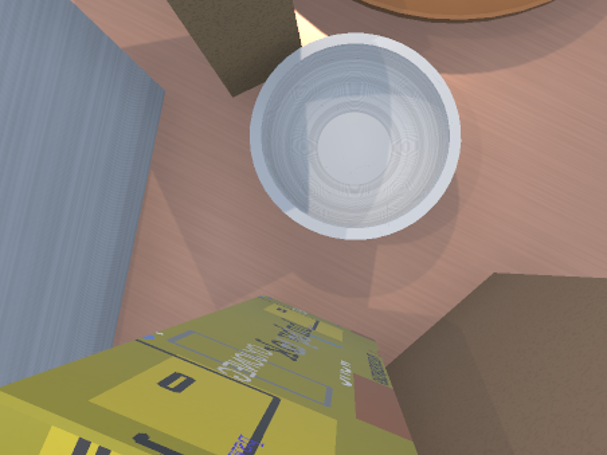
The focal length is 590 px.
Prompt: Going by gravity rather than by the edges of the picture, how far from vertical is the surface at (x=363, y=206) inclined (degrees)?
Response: 48

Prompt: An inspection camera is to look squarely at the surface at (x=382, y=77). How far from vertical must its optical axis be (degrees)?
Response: 50

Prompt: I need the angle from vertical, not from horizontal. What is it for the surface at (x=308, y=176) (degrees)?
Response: 52

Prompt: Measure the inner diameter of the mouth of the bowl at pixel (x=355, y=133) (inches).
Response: 3

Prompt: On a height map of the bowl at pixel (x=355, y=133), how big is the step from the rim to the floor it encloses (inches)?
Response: 1

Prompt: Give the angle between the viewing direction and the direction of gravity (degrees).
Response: 6

